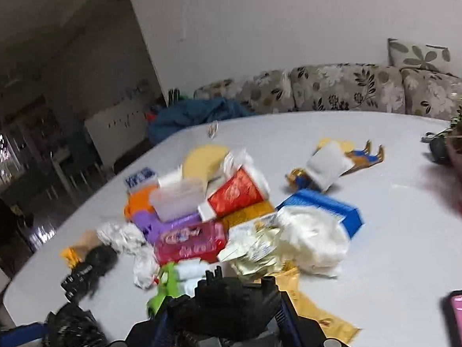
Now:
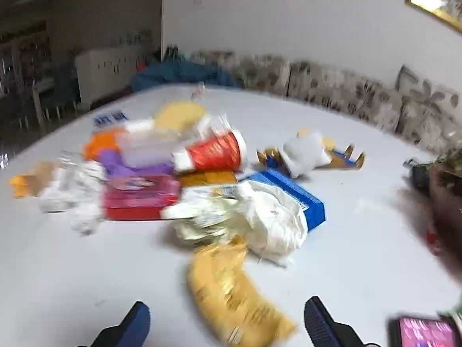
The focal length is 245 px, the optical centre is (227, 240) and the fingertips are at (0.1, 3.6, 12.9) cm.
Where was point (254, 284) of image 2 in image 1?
[312, 300]
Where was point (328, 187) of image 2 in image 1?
[358, 190]
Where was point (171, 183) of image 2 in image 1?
[215, 227]
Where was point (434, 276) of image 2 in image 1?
out of view
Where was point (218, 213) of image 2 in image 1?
[265, 245]
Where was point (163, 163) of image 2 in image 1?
[192, 212]
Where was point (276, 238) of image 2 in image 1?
[322, 255]
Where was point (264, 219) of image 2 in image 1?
[307, 240]
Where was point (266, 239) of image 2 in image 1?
[314, 257]
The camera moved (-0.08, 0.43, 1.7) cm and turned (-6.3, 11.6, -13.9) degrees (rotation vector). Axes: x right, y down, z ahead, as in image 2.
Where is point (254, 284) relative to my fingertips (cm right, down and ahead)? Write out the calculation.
Same point in image 1: (312, 300)
Lens distortion: small
Corrected for the turn = (312, 300) rotated by (6.3, -11.6, 13.9) degrees = (246, 282)
Disparity in x = 246 - 254 = -8 px, too small to triangulate
Estimated depth ≈ 15.7 cm
Right of the camera = (x - centre x) × depth / focal length = (254 - 227) × 15.7 / 245 = 1.7 cm
Down from the camera = (y - centre y) × depth / focal length = (284 - 240) × 15.7 / 245 = 2.8 cm
From the fingertips = (right, down, depth) - fingertips = (1.7, 2.8, 15.7) - (0.1, 3.6, 12.9) = (1.6, -0.8, 2.8) cm
Is that point where the fingertips would close? no
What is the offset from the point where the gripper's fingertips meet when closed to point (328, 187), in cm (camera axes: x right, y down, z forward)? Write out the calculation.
Same point in image 1: (358, 190)
Lens distortion: too large to triangulate
Estimated depth ≈ 24.8 cm
Right of the camera ≈ 11.0 cm
Down from the camera ≈ -5.8 cm
From the fingertips = (right, down, depth) - fingertips = (11.0, -5.8, 24.8) - (0.1, 3.6, 12.9) = (10.9, -9.4, 11.9) cm
Is that point where the fingertips would close? no
